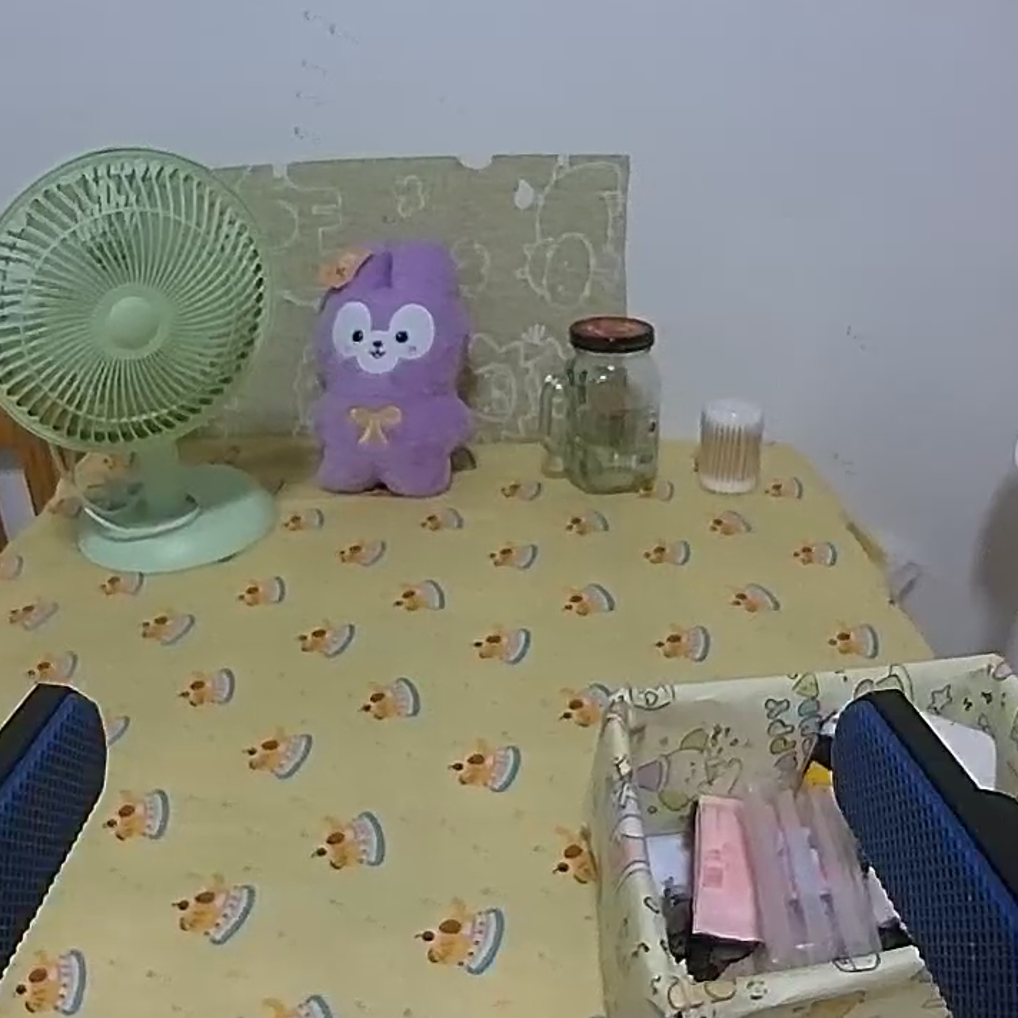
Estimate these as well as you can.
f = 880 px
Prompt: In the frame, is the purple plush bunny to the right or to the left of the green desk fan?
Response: Right

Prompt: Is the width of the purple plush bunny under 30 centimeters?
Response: Yes

